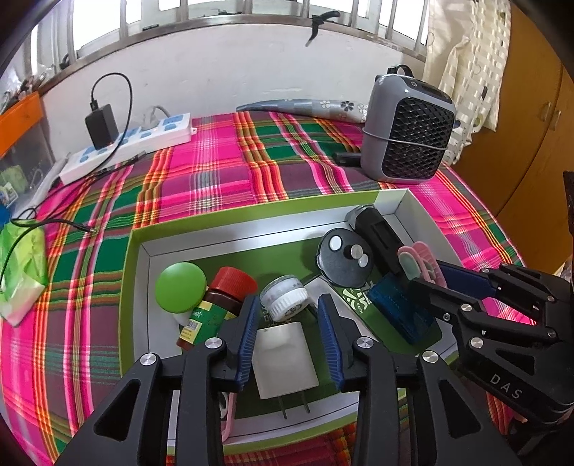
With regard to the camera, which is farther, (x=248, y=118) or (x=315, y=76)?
(x=315, y=76)

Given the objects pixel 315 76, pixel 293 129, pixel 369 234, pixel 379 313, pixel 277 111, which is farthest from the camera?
pixel 315 76

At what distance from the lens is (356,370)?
6.8 cm

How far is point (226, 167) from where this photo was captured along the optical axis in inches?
9.16

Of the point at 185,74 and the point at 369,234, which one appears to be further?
the point at 185,74

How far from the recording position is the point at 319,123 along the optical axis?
34.3 cm

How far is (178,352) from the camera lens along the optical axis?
0.12 meters

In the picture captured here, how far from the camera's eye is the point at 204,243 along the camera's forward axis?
16.4 centimetres

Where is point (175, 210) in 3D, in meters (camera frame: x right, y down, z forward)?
(-0.106, -0.032, 0.192)

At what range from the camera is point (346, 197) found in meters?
0.17

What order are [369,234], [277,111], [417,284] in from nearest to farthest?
[417,284] < [369,234] < [277,111]

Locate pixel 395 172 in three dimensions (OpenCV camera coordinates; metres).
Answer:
(0.122, -0.080, 0.218)

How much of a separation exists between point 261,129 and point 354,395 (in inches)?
13.86

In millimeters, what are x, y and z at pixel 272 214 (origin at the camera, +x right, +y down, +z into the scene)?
(-11, -22, 162)

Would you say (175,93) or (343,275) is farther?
(175,93)

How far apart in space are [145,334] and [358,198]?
0.19 metres

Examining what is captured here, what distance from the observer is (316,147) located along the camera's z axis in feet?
0.93

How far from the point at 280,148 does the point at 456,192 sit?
274mm

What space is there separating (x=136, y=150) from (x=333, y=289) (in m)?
0.32

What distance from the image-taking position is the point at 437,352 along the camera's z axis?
0.12 metres

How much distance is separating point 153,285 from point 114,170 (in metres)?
0.23

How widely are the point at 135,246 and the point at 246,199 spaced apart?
0.365 feet

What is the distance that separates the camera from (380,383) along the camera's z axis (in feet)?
0.18
